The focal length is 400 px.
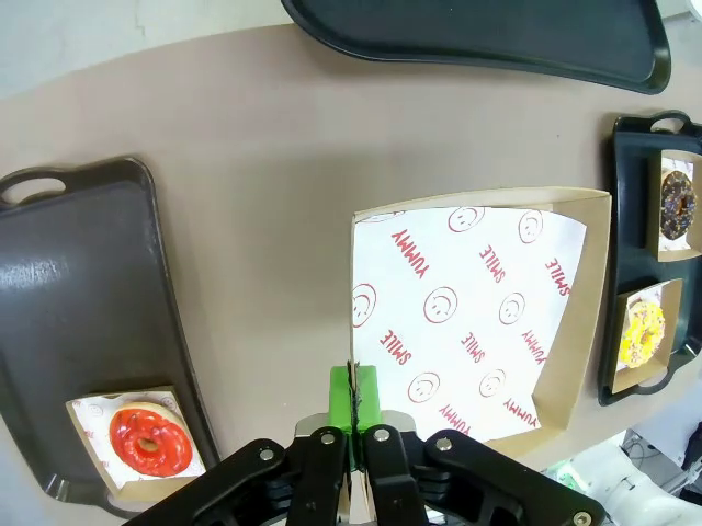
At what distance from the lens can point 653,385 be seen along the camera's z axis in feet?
1.577

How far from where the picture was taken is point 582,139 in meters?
0.385

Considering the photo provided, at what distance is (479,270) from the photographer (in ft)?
0.523

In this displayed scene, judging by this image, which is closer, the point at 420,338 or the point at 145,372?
the point at 420,338

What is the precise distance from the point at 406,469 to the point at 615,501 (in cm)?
82.8

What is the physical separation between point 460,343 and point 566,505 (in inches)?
4.08

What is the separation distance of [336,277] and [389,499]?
30.1cm

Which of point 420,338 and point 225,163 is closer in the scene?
point 420,338

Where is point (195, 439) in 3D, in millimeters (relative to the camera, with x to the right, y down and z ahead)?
(-169, 187, 383)

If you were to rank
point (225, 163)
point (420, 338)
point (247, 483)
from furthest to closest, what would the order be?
point (225, 163), point (420, 338), point (247, 483)

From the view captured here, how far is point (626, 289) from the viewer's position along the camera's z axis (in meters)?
0.438

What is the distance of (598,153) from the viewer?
393 millimetres

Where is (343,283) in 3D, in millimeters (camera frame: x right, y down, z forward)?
(-7, 14, 376)

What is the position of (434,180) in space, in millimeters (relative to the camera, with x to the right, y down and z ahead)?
(80, -84, 369)

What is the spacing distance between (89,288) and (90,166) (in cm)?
12.1

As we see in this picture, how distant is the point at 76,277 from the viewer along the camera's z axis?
0.327 metres

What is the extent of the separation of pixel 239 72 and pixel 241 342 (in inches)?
10.01

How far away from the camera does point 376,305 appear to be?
6.08 inches

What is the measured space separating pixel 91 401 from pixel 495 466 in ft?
1.308

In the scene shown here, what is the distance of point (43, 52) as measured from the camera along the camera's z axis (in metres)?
0.272

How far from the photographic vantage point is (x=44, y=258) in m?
0.317

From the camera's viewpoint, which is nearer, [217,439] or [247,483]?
[247,483]

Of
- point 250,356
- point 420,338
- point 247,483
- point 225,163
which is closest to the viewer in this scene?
point 247,483
